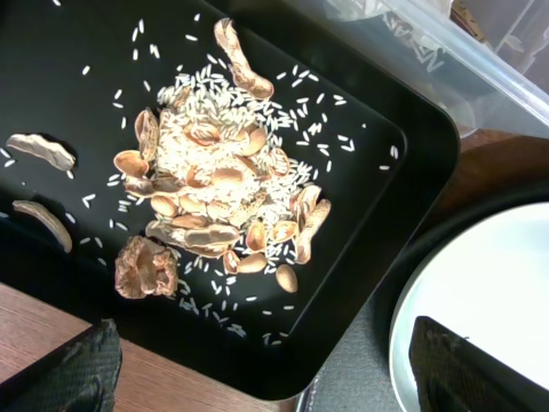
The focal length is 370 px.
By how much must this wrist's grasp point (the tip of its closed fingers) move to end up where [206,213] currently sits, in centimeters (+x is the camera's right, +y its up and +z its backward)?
(-3.7, 3.0, -12.1)

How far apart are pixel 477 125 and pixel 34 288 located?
258mm

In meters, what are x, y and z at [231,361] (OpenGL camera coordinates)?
(-0.027, -0.096, -0.228)

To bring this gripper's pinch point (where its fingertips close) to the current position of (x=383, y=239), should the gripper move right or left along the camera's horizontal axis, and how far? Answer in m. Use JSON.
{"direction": "right", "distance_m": 0.065}

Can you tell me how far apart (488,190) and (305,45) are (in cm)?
15.1

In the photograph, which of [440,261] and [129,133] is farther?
[440,261]

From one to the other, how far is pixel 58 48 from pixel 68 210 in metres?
0.09

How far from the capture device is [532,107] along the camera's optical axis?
128 millimetres

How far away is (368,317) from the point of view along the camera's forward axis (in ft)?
0.82

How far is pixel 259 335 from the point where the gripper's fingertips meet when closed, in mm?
160

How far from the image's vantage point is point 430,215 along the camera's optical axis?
0.24 meters

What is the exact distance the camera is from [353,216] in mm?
234

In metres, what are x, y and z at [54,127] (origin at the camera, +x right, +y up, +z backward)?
(-0.124, 0.044, -0.206)

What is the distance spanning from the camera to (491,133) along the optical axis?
0.766 ft

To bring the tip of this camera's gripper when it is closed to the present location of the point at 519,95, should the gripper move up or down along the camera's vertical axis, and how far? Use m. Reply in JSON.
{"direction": "up", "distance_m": 0.071}

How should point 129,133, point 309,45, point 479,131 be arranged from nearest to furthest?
point 309,45 → point 129,133 → point 479,131

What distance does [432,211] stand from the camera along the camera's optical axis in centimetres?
24.0

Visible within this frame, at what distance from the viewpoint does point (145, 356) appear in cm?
24.4

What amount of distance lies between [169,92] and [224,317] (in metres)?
0.14

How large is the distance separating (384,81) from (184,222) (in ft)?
0.43

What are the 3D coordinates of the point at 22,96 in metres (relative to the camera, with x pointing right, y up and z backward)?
(-0.139, 0.060, -0.201)

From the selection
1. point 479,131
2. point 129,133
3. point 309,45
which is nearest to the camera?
point 309,45

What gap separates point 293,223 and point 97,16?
15.7 cm

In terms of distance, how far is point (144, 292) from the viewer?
206mm

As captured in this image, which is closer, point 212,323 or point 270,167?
point 270,167

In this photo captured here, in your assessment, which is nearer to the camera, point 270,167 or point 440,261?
point 270,167

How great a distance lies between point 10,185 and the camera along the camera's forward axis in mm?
210
